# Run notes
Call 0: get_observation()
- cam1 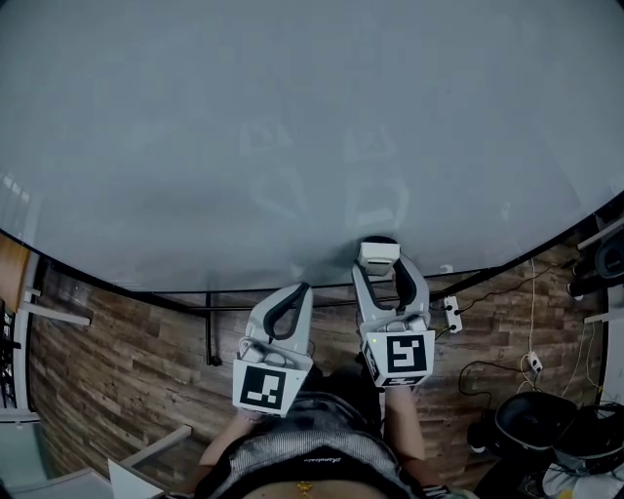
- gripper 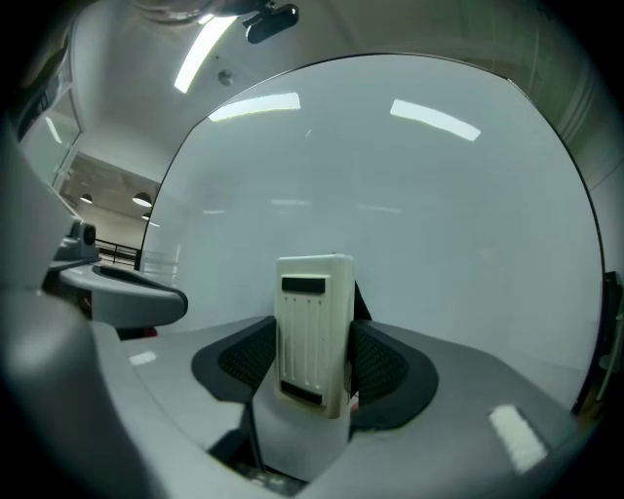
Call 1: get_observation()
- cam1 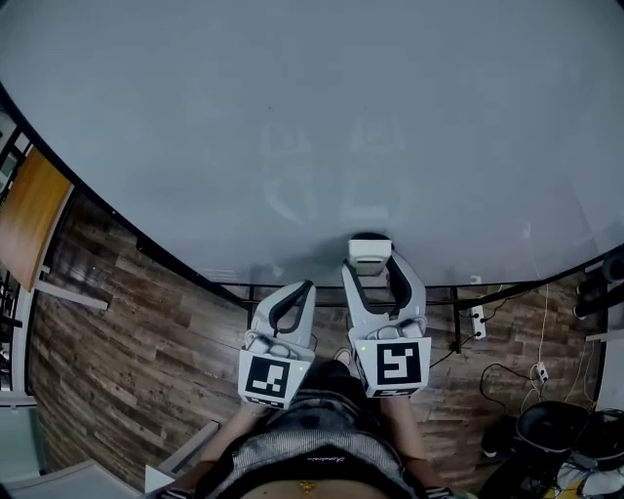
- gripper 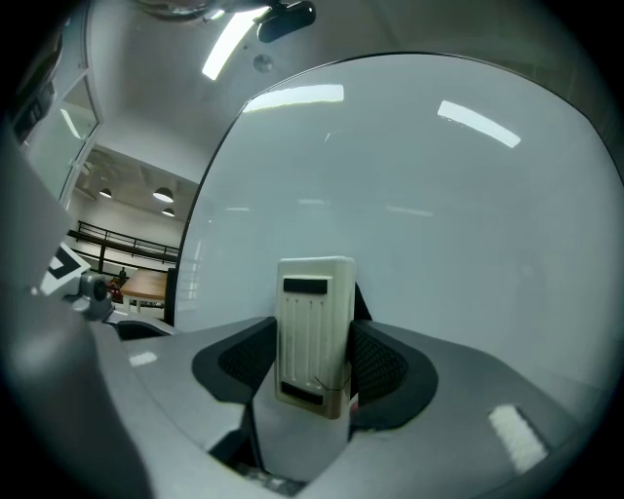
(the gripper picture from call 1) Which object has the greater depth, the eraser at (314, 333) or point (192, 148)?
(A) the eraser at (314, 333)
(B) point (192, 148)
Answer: B
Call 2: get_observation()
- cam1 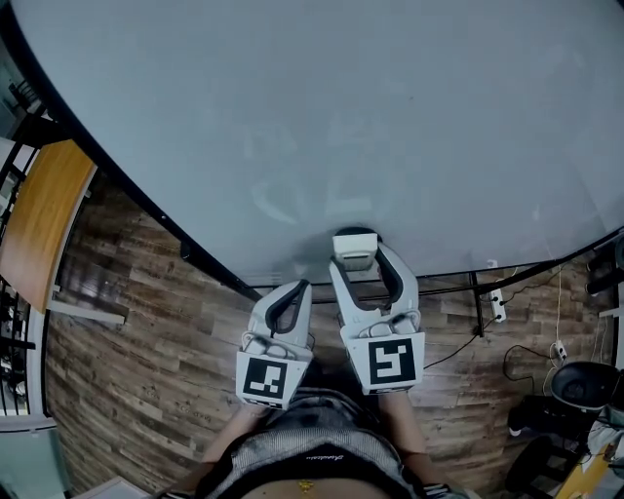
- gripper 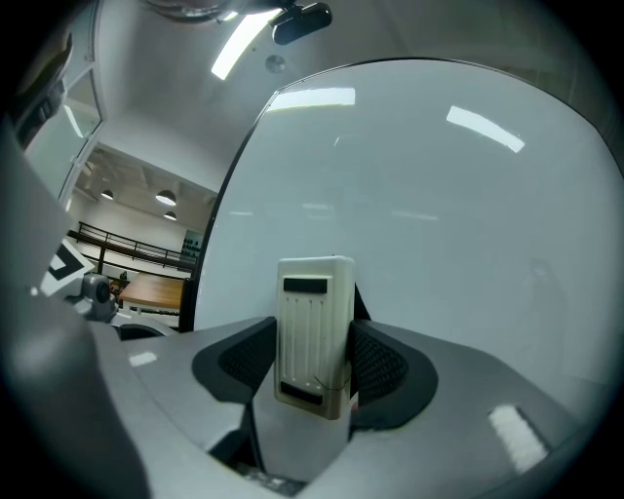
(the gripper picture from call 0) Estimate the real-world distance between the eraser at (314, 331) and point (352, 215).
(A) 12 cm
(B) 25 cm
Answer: A
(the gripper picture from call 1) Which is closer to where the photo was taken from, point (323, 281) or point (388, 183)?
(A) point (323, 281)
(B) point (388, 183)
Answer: A
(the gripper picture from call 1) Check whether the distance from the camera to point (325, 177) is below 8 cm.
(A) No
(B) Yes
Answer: A
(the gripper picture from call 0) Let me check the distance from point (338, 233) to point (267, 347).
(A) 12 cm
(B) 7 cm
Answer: A
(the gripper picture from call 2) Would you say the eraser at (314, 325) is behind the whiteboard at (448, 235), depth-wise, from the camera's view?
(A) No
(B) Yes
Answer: A
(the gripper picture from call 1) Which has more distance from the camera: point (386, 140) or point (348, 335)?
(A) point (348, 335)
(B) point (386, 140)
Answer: B
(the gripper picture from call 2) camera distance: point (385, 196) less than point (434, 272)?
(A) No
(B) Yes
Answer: A
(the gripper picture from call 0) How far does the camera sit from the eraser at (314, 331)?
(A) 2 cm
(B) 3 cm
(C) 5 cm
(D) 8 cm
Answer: D
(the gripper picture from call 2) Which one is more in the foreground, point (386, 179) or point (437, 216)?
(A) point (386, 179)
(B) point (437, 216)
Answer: B
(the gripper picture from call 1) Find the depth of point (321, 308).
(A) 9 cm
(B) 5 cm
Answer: A
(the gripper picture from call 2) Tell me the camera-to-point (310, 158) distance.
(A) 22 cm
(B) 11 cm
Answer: A
